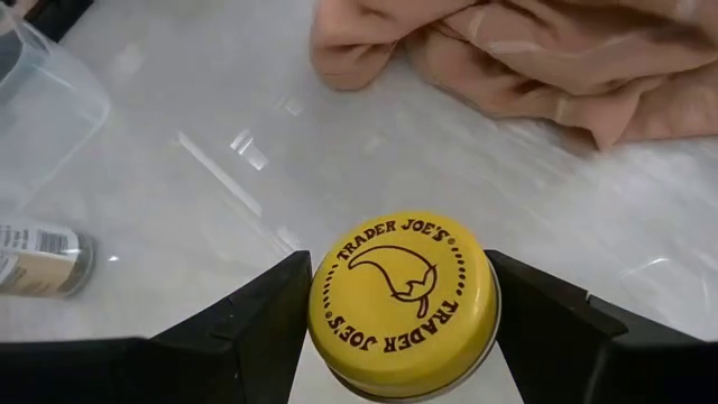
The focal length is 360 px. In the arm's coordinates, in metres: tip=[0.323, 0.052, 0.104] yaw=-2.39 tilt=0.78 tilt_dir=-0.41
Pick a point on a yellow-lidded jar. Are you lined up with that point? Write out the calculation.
Yellow-lidded jar: at (405, 302)
Where the gripper would land if lowered straight down: (402, 265)
Gap right in the image ≈ 0.007 m
Gap up in the image ≈ -0.013 m
Image right, in the arm's axes = (cos(yaw), sin(yaw)) = (cos(-2.39), sin(-2.39)) = (-0.731, -0.683)
Image up, in the arm's axes = (-sin(yaw), cos(yaw)) = (0.683, -0.731)
Move = gap right * image right + gap up * image up = 0.007 * (-0.731, -0.683) + (-0.013) * (0.683, -0.731) = (-0.014, 0.005) m
Goal = tip + move = (0.323, 0.052) + (-0.014, 0.005) = (0.309, 0.057) m
Length of the move = sqrt((-0.014)^2 + 0.005^2) = 0.015 m
Lined up (within 0.02 m)? 0.015 < 0.02, so yes
